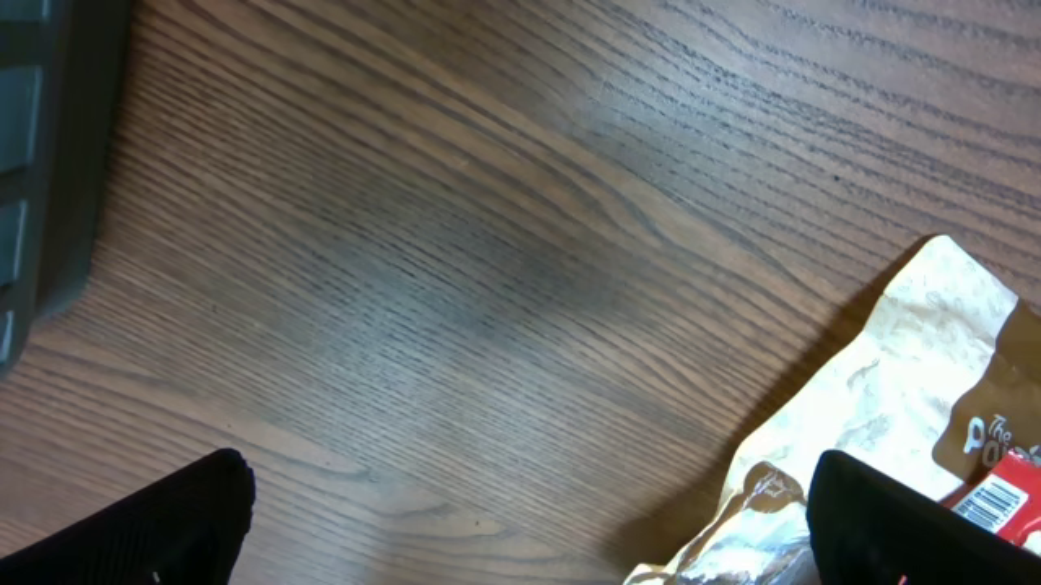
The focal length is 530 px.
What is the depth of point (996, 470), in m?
0.180
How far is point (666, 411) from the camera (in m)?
0.214
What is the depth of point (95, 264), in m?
0.199
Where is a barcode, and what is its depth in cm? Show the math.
Location: (996, 501)
Edges: (975, 487), (1008, 519)
Apparent size = sqrt((1008 - 975)^2 + (519 - 487)^2) = 46 px
Physical size: about 1.5 cm
Distance from the camera = focal length * physical size / apparent size = 530 * 1.5 / 46 = 17.3 cm
